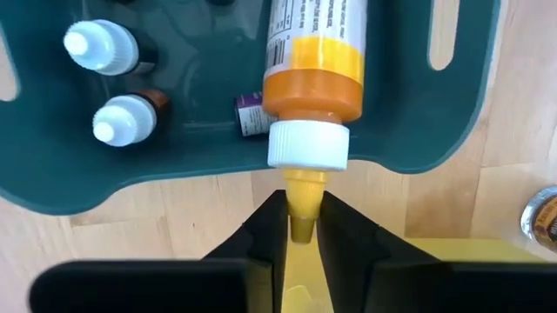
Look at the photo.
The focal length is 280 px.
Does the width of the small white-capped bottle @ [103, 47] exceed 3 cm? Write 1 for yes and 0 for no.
0
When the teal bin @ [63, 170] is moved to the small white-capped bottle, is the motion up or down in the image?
up
